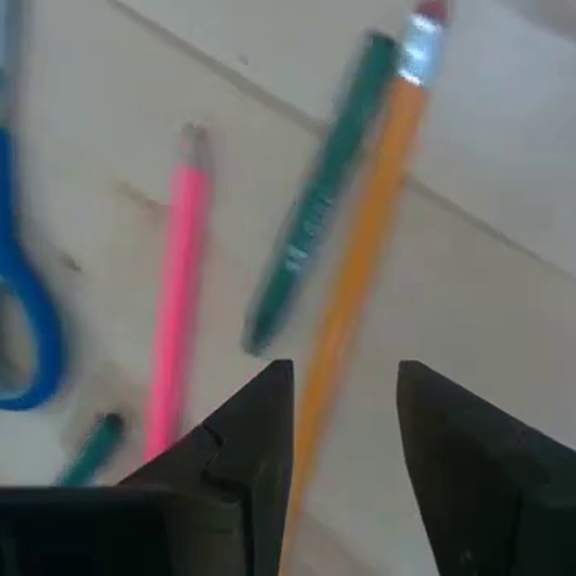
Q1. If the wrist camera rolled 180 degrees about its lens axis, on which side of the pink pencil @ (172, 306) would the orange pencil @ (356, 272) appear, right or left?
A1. left

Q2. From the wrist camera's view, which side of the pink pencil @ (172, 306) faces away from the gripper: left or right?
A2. left

